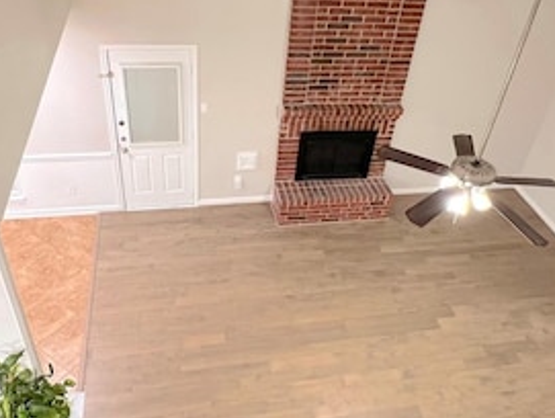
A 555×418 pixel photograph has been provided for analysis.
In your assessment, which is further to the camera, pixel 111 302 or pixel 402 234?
pixel 402 234

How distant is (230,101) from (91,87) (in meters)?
1.31

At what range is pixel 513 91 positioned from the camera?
18.2 feet

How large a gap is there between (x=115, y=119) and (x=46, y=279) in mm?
1661

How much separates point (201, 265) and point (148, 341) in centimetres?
94

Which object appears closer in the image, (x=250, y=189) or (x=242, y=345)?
(x=242, y=345)

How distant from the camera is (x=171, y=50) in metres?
4.65

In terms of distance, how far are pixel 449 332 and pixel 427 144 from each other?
2.13 meters

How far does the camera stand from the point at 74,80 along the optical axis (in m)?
4.71

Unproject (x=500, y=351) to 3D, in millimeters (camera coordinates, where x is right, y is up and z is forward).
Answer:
(1968, -1242, 4582)

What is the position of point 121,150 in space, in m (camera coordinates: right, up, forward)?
(-1.57, 0.60, 5.18)

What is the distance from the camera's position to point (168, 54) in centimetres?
468

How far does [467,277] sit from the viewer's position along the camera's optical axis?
5.21 meters

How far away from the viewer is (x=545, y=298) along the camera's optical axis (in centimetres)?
509

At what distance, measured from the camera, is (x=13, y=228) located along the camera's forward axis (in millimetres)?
5426

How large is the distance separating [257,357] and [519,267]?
9.69ft

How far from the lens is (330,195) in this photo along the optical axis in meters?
5.53

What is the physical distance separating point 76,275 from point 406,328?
3139 mm

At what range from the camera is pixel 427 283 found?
510 centimetres

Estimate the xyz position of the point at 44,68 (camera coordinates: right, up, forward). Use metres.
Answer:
(-1.58, 0.96, 3.46)

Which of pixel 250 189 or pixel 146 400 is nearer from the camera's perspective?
pixel 146 400
